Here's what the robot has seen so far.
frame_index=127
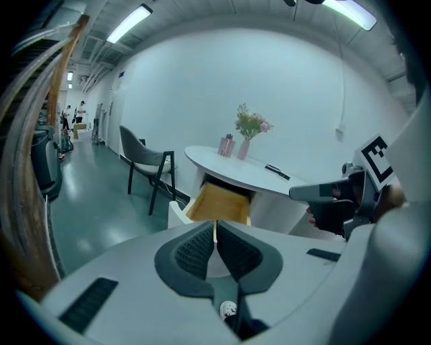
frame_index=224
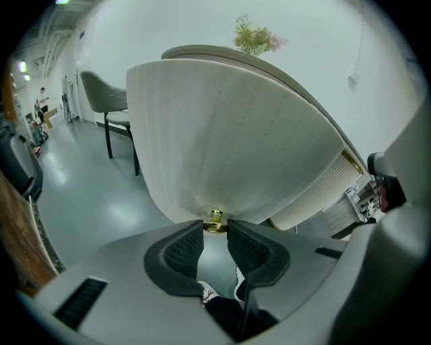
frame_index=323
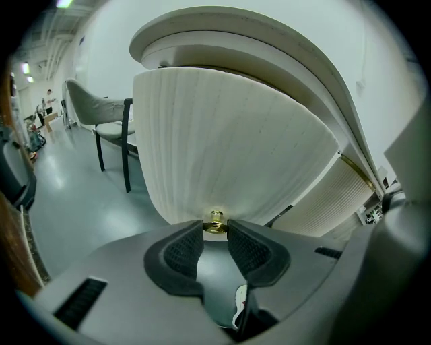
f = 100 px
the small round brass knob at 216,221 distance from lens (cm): 9.9
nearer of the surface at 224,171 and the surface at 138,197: surface at 224,171
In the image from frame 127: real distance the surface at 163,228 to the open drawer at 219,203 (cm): 68.6
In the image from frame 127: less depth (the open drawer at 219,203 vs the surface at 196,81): open drawer at 219,203
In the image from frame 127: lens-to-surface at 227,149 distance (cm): 55.7
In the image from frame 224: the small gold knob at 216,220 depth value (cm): 10.0
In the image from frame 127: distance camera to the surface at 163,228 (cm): 81.9
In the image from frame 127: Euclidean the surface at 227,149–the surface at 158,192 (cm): 114.0
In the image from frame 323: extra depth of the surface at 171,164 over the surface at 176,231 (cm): 2.4
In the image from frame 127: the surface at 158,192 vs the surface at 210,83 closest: surface at 210,83
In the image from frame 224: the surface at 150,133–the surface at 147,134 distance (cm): 0.4
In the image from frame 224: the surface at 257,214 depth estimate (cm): 9.9
